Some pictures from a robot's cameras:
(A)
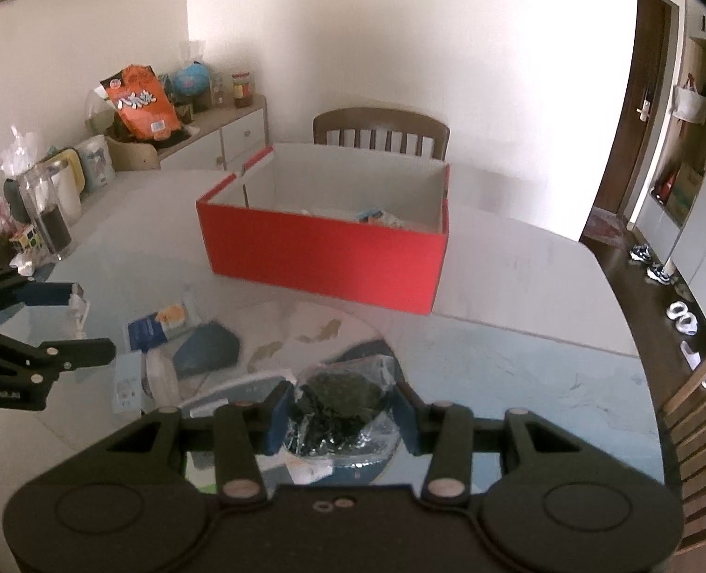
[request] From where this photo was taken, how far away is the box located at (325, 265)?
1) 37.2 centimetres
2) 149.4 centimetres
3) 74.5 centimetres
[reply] 1
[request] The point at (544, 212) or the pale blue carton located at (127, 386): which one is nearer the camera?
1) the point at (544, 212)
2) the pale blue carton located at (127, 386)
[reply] 2
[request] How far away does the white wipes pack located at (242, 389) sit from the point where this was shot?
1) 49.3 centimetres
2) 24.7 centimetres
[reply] 2
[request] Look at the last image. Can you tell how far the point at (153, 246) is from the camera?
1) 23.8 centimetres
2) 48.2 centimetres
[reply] 2
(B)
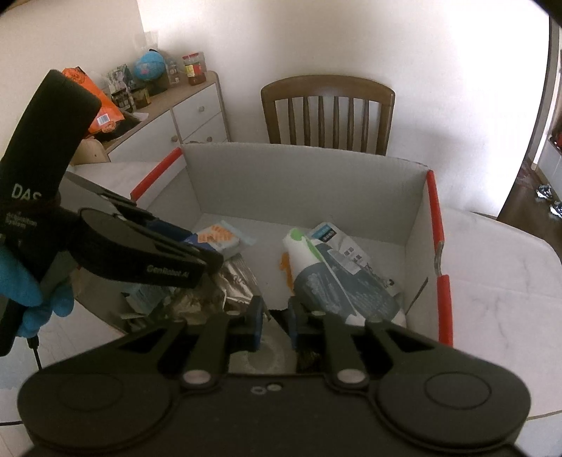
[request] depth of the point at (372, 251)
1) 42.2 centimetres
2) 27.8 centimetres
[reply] 2
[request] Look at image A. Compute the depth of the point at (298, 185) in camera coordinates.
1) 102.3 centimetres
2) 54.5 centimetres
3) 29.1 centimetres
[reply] 2
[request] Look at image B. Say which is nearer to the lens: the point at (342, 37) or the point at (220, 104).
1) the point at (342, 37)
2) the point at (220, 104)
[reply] 1
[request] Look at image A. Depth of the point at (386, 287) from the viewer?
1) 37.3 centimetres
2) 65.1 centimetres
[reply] 1
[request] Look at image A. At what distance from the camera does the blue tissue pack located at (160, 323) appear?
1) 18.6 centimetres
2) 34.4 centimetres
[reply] 2
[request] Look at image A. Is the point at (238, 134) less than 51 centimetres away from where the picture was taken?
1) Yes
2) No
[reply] 2
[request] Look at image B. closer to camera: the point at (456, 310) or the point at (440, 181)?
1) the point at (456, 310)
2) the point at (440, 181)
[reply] 1
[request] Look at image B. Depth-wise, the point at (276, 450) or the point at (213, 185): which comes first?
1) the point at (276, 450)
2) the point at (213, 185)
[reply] 1
